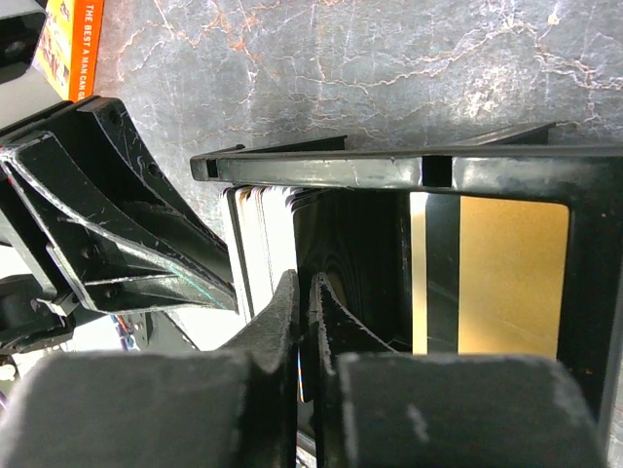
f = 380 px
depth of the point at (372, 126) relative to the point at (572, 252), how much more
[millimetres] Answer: 108
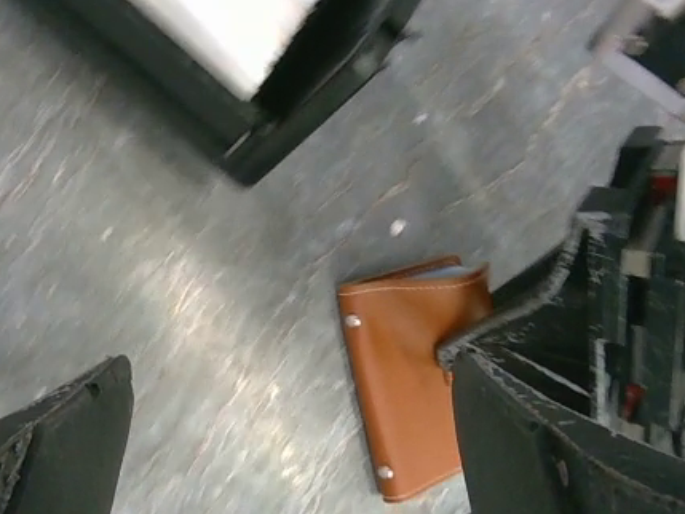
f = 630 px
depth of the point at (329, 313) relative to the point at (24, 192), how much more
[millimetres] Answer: 65
